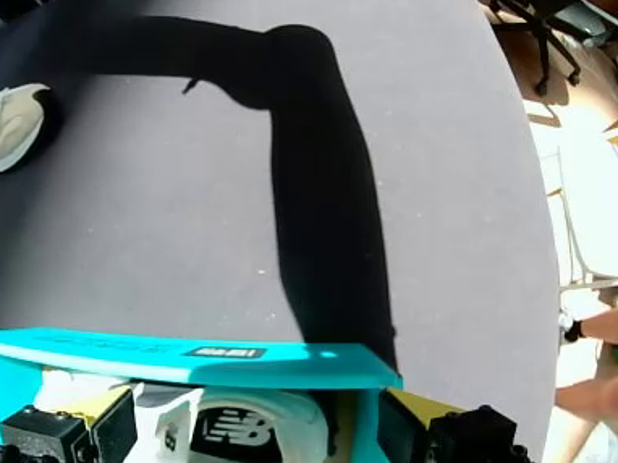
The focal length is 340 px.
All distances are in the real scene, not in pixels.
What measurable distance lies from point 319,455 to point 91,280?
291 millimetres

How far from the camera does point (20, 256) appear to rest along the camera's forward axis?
1.054ft

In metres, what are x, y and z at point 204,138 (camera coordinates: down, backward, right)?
(-0.101, -0.344, -0.108)

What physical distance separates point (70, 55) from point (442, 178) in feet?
1.796

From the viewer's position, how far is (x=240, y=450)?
23.0 cm

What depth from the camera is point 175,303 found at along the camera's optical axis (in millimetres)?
308

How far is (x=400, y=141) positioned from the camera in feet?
1.117

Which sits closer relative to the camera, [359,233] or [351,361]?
[351,361]

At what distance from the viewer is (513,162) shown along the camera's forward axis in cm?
33.7

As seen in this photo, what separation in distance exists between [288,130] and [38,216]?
1.072ft

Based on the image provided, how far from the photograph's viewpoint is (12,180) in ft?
1.130

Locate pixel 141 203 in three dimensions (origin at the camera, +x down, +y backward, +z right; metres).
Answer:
(-0.033, -0.330, -0.175)

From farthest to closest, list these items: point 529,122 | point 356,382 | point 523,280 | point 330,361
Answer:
1. point 529,122
2. point 523,280
3. point 330,361
4. point 356,382

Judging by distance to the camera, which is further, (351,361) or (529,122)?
(529,122)

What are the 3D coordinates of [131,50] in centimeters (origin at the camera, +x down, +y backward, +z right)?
(-25.7, -37.8, -23.0)

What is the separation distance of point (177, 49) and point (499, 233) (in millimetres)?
435

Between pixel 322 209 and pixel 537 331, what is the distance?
0.268 m

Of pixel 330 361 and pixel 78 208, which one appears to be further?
pixel 78 208

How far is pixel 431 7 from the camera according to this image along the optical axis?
386mm

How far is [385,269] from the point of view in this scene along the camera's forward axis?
0.314 meters

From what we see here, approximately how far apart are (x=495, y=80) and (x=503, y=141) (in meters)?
0.091

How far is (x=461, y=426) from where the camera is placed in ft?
0.226

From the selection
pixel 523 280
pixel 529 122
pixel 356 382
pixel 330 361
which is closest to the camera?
pixel 356 382
